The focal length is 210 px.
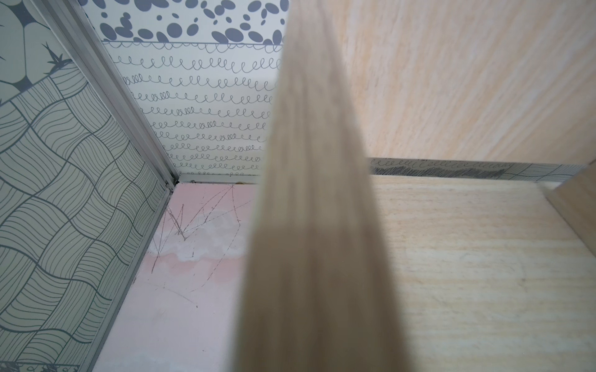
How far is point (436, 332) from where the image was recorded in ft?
0.34

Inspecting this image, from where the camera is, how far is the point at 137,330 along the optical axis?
1.024 feet

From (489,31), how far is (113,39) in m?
0.44

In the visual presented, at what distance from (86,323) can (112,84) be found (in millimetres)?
360

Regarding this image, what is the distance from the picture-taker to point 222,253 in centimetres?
38.0

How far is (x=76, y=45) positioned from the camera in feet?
0.96

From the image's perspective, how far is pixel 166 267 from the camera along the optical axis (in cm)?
36.6

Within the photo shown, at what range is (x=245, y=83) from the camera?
35.2 cm

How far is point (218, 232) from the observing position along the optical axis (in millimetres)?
404

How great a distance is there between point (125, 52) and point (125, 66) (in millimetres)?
22

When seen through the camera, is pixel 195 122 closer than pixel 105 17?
No

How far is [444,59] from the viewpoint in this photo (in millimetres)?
93

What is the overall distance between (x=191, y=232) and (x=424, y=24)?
17.11 inches

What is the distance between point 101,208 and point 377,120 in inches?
17.56

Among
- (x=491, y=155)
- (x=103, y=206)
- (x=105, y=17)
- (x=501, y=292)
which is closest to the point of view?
(x=501, y=292)

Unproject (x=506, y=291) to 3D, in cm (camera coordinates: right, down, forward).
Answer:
(11.6, 5.6, 11.4)

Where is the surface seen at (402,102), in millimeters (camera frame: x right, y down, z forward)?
(56, -39, 108)

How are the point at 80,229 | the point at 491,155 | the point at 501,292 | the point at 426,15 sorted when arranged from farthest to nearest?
the point at 80,229 > the point at 491,155 > the point at 501,292 > the point at 426,15

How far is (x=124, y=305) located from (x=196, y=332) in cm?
13.0

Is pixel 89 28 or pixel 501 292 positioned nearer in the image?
pixel 501 292

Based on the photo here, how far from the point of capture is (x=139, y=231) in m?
0.44

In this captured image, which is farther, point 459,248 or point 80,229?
point 80,229

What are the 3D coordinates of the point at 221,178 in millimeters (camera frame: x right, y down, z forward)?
(-170, -7, 488)
